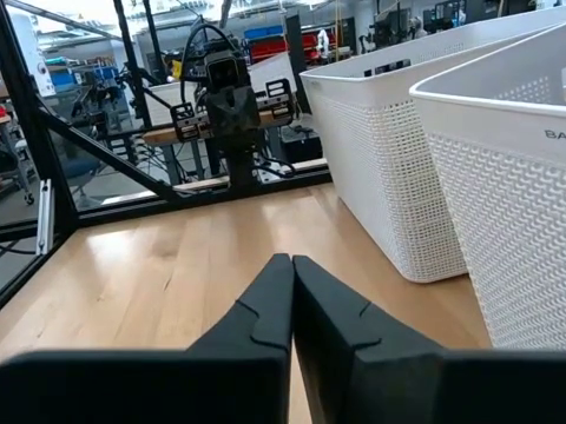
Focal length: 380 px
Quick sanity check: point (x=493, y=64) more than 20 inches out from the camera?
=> nope
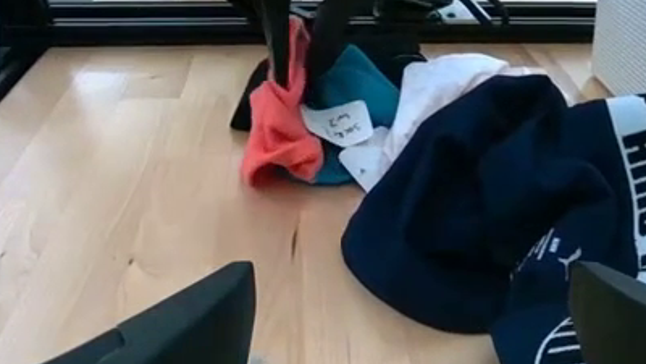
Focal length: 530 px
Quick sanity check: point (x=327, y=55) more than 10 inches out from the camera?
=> yep
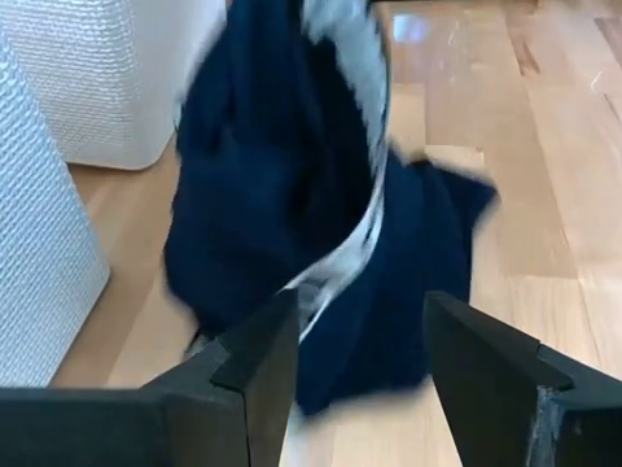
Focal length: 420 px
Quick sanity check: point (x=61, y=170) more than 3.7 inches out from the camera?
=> yep
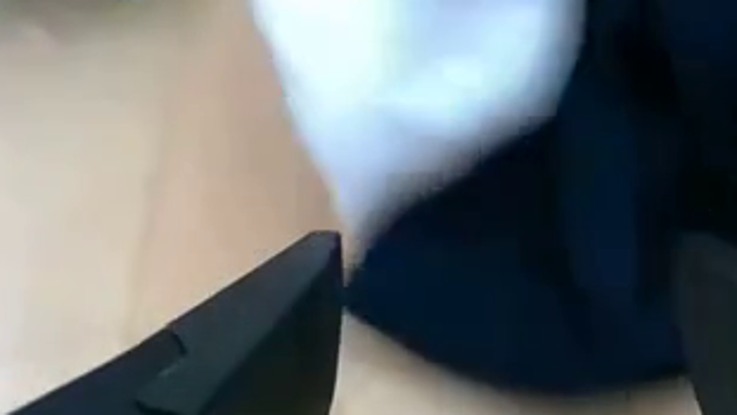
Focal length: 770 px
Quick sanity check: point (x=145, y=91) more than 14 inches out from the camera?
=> nope
